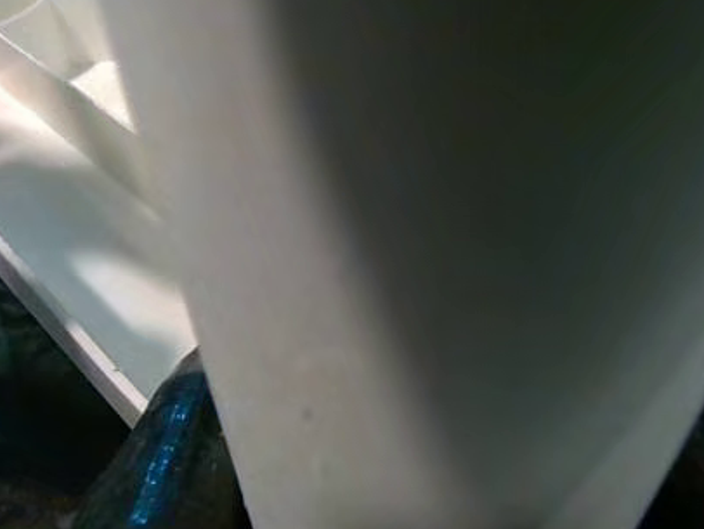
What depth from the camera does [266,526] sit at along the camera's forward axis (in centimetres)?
5.9

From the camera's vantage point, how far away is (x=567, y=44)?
0.129 feet

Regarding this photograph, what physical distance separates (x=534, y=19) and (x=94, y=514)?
52 mm

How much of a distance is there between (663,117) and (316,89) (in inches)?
0.84

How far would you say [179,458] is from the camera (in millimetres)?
62

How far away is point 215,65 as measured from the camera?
43 mm

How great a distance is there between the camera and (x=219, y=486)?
0.061 metres

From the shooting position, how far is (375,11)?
0.039 metres

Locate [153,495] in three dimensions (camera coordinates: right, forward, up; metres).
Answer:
(-0.017, 0.059, -0.019)

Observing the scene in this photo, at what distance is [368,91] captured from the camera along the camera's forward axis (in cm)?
4.2

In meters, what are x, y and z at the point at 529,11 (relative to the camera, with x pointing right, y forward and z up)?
(0.010, 0.038, 0.014)

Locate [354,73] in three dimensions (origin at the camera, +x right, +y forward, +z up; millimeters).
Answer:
(0, 41, 11)

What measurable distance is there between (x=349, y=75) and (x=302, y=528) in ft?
0.118

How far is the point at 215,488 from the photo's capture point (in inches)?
2.40

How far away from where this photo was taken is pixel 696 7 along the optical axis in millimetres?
39
